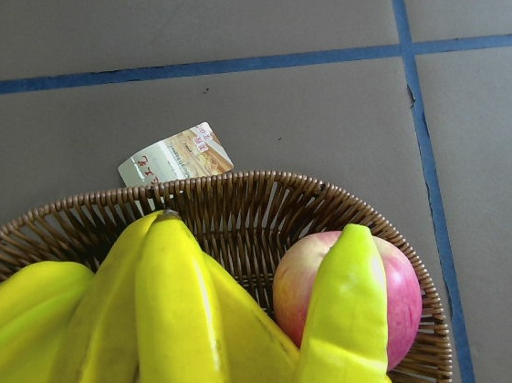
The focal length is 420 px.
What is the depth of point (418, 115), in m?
0.323
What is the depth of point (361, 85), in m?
0.322
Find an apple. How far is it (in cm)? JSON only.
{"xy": [298, 265], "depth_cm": 23.0}
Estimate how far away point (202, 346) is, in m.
0.183
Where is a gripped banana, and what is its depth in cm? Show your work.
Pixel: (182, 346)
Endpoints: (137, 315), (219, 308)
Apparent span = √((219 − 137)² + (315 − 308)²) = 82 px
True span ≈ 3.7 cm
Distance = focal length × true span / apparent span = 420 × 3.7 / 82 = 19.0 cm
